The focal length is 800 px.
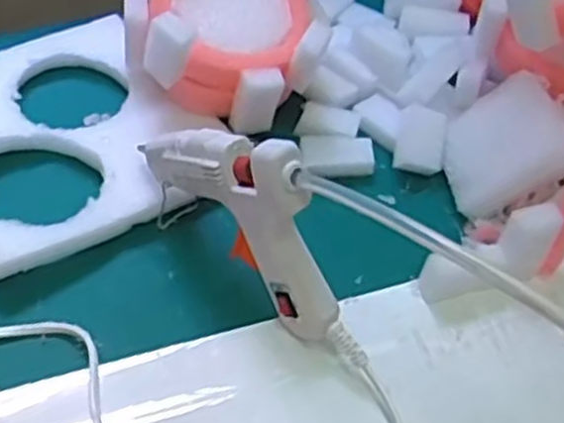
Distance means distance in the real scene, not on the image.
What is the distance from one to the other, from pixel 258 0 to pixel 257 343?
0.22m

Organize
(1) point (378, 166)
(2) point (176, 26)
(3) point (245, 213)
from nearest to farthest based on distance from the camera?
(3) point (245, 213), (2) point (176, 26), (1) point (378, 166)

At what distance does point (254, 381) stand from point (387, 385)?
0.227 ft

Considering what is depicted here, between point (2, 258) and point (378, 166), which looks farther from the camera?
point (378, 166)

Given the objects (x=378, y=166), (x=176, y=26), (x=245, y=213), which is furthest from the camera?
(x=378, y=166)

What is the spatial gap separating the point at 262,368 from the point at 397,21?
0.32 meters

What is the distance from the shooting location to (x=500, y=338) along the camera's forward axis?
0.45 meters

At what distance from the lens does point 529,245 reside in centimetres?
45.2

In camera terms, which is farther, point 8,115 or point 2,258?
point 8,115

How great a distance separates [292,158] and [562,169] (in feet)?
0.63

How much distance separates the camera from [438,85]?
0.57 meters

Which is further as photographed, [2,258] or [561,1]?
[561,1]

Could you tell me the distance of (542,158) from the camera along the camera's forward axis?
1.614ft

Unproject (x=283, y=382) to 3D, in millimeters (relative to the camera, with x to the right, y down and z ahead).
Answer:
(1, 88, 413)

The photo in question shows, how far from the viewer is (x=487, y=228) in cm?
49.8

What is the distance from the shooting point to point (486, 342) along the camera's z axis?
44.6cm

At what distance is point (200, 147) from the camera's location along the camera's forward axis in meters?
0.41

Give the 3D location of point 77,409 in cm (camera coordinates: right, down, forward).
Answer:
(-10.2, 9.8, 39.0)

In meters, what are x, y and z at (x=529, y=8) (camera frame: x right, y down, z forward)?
(0.146, -0.120, 0.482)

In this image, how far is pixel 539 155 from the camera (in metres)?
0.49

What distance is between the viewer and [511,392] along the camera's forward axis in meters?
0.43

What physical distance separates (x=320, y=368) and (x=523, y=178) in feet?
0.58

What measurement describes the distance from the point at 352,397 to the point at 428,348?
56mm
